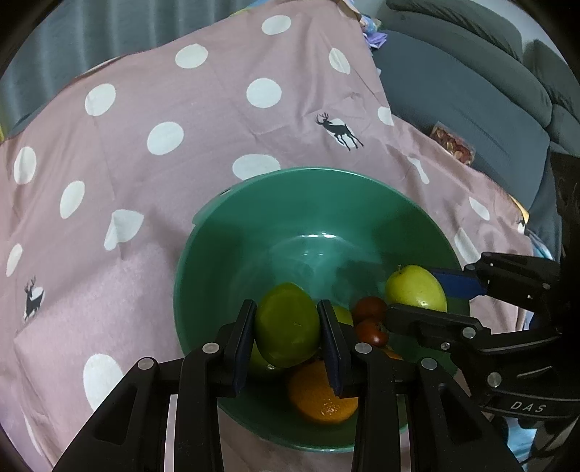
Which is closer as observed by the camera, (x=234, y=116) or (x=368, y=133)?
(x=234, y=116)

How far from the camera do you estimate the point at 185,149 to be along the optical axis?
0.313 metres

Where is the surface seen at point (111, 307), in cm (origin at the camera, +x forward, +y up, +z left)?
(15.9, -5.7, 16.9)

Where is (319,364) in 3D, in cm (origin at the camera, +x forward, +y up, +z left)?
(12.1, -7.0, -2.0)

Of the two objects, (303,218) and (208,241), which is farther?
(303,218)

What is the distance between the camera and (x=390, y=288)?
114 mm

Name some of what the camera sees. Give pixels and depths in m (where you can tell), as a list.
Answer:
- grey sofa (471,84)
- green bowl (254,232): 0.195 m
- pink cloth (181,120): 0.319 m
- snack packet (453,145): 0.371 m
- dark green apple (286,323): 0.095 m

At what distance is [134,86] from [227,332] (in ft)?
1.525

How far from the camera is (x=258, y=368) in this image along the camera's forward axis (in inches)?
4.94

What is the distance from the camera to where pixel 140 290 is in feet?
0.555

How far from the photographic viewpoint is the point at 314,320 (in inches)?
3.96

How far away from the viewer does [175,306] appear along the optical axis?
0.362 ft

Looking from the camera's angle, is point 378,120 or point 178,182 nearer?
point 178,182

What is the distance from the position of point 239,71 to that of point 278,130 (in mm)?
160

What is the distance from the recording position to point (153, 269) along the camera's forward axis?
174 mm

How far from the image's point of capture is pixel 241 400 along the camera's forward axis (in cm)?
9.9

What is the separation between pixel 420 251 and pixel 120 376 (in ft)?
0.981

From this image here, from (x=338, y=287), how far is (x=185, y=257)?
0.142m
